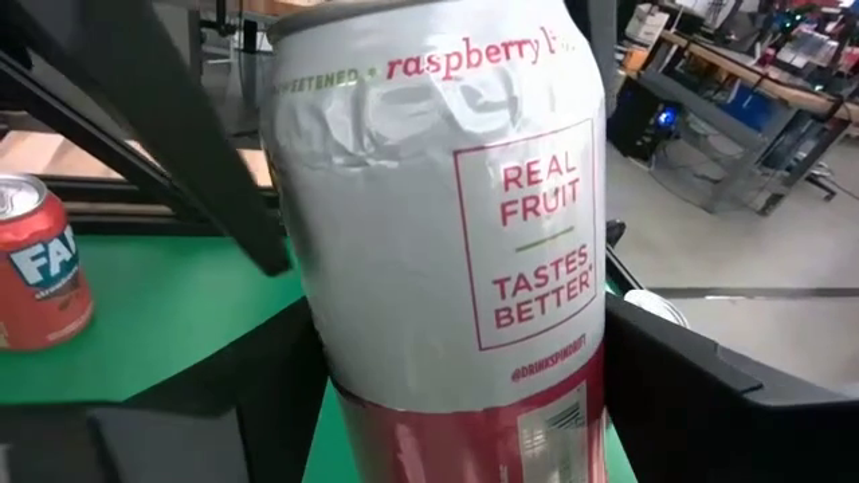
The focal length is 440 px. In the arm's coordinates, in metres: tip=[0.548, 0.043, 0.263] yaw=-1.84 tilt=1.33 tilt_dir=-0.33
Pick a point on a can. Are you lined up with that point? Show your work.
Can: pixel (443, 230)
Going straight down, the gripper lands at: (469, 314)
Offset right in the image ≈ -0.018 m
Offset up in the image ≈ -0.026 m, ignoring height (the point only appears above the landing spot because of the viewpoint)
Image right, in the arm's axes = (cos(yaw), sin(yaw)) = (cos(-1.84), sin(-1.84)) = (-0.266, -0.964)
Image up, in the arm's axes = (-sin(yaw), cos(yaw)) = (0.964, -0.266)
Move = offset right · image right + offset up · image up = -0.018 · (-0.266, -0.964) + (-0.026) · (0.964, -0.266) = (-0.020, 0.024) m
New position = tip + move = (0.548, 0.043) + (-0.020, 0.024) = (0.528, 0.067) m
Distance to move = √((-0.020)² + 0.024²) = 0.031 m
Lined up (within 0.02 m)? 0.031 ≥ 0.02, so no
